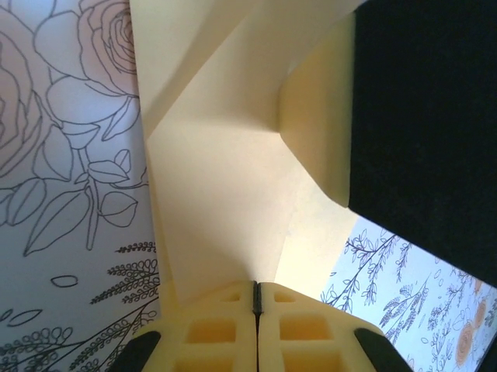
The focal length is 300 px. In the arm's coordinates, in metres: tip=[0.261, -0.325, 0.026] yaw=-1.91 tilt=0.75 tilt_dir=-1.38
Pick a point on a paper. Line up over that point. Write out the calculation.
Paper: pixel (217, 178)
Spot straight below the gripper: (238, 286)
Gap right in the picture ≈ -0.008 m
Gap up in the picture ≈ 0.037 m
Picture right, in the arm's axes = (cos(yaw), sin(yaw)) = (cos(-1.91), sin(-1.91)) = (-0.333, -0.943)
Picture up, in the arm's axes = (-sin(yaw), cos(yaw)) = (0.943, -0.333)
Move = gap right * picture right + gap up * picture up = -0.008 * (-0.333, -0.943) + 0.037 * (0.943, -0.333) = (0.038, -0.005) m
Goal = tip + move = (0.261, -0.325) + (0.038, -0.005) = (0.299, -0.330) m
Length of the move = sqrt(0.038^2 + (-0.005)^2) = 0.038 m
Lined up before the move (within 0.02 m)? 0.038 >= 0.02, so no
